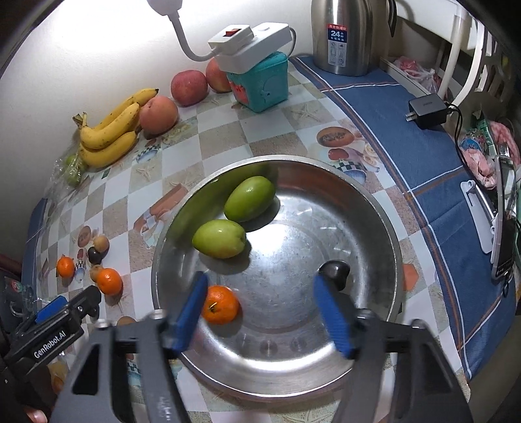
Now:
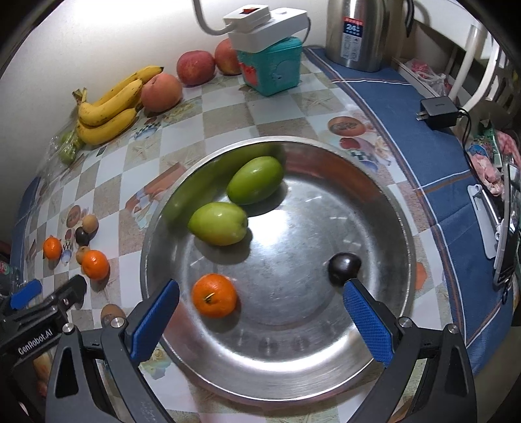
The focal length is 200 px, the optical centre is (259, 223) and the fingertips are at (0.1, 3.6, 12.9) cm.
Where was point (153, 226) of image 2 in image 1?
[161, 244]
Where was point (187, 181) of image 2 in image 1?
[189, 202]
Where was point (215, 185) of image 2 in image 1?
[214, 204]
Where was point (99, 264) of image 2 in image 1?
[112, 280]
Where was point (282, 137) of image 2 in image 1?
[272, 156]
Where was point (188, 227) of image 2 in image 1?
[192, 243]
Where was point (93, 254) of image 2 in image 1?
[107, 272]
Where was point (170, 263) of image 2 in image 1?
[178, 277]
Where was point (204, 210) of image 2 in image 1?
[206, 227]
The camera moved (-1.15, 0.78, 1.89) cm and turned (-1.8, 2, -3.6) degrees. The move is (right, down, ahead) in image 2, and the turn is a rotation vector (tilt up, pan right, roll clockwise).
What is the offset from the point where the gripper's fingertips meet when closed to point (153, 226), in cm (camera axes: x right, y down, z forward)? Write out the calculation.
In image 1: (161, 244)
Lens distortion: too large to triangulate
Depth ~ 16.5 cm
Right of the camera ~ -9.7 cm
Down from the camera ~ 0.3 cm
Offset = (right, down, depth) - fingertips = (-9.7, 0.3, 16.5) - (0.1, 3.6, 12.9) = (-9.8, -3.3, 3.6) cm
Between the fingers? no
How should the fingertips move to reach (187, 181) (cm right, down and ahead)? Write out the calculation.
In image 1: (189, 202)
Lens distortion: too large to triangulate
Depth ~ 18.0 cm
Right of the camera ~ -6.9 cm
Down from the camera ~ -4.0 cm
Offset = (right, down, depth) - fingertips = (-6.9, -4.0, 18.0) - (0.1, 3.6, 12.9) = (-7.0, -7.6, 5.1) cm
Between the fingers? no
